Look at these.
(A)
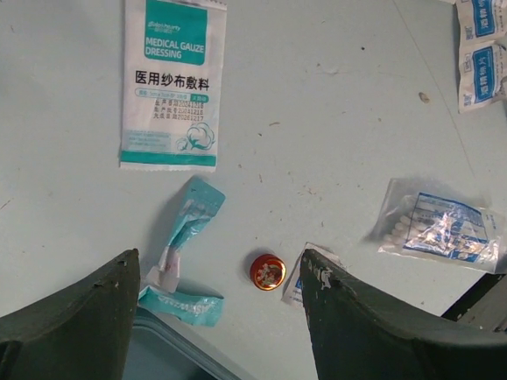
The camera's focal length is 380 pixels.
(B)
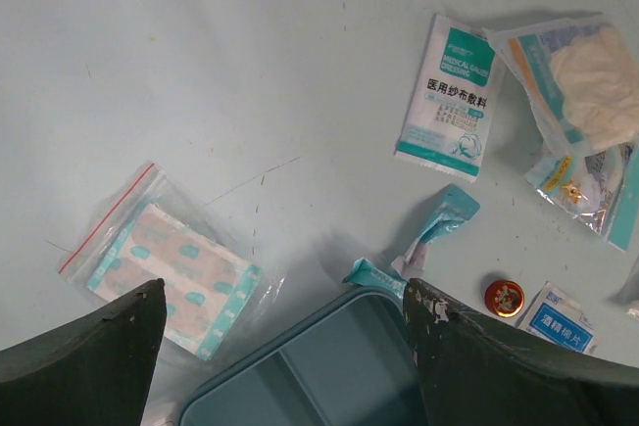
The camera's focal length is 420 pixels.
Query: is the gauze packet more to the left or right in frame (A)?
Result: left
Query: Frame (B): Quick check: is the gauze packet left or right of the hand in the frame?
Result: right
